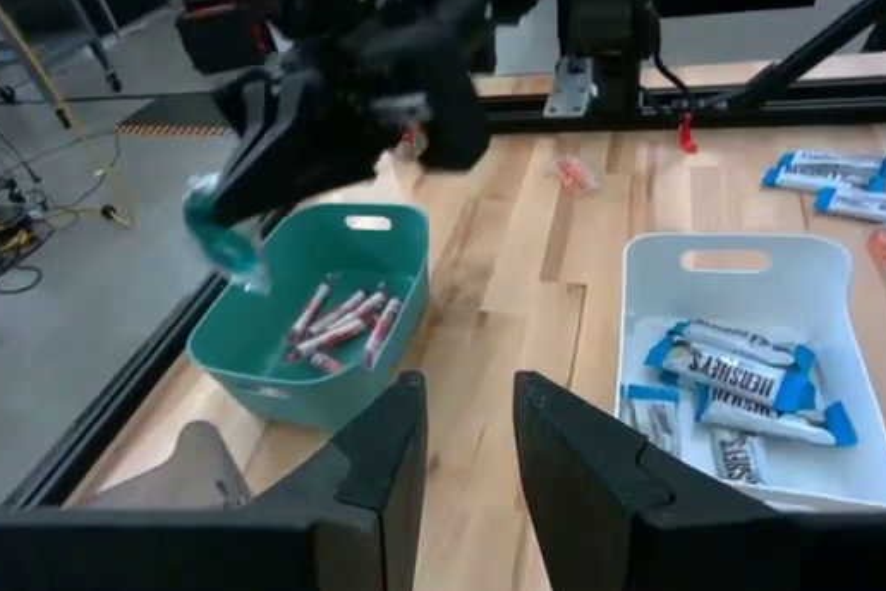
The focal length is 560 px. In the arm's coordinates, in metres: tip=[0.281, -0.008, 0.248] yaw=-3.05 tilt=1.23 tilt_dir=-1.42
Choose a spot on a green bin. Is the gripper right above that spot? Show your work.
Green bin: pixel (356, 241)
Spot straight below the gripper: below the image
Error right in the image ≈ -0.106 m
Error up in the image ≈ 0.374 m
Image right, in the arm's axes = (cos(yaw), sin(yaw)) = (cos(-3.05), sin(-3.05)) = (-0.996, -0.091)
Image up, in the arm's axes = (-sin(yaw), cos(yaw)) = (0.091, -0.996)
Move = error right × image right + error up × image up = -0.106 × (-0.996, -0.091) + 0.374 × (0.091, -0.996) = (0.140, -0.363) m
Target = tip + move = (0.281, -0.008) + (0.140, -0.363) = (0.421, -0.371) m
Length of the move = √(0.140² + (-0.363)²) = 0.389 m
Lined up (within 0.02 m)? 0.389 ≥ 0.02, so no
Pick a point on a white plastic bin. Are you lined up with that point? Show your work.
White plastic bin: pixel (783, 301)
Spot straight below the gripper: below the image
Error right in the image ≈ 0.220 m
Error up in the image ≈ 0.231 m
Image right, in the arm's axes = (cos(yaw), sin(yaw)) = (cos(-3.05), sin(-3.05)) = (-0.996, -0.091)
Image up, in the arm's axes = (-sin(yaw), cos(yaw)) = (0.091, -0.996)
Move = error right × image right + error up × image up = 0.220 × (-0.996, -0.091) + 0.231 × (0.091, -0.996) = (-0.198, -0.250) m
Target = tip + move = (0.281, -0.008) + (-0.198, -0.250) = (0.083, -0.258) m
Length of the move = √((-0.198)² + (-0.250)²) = 0.319 m
Lined up (within 0.02 m)? 0.319 ≥ 0.02, so no
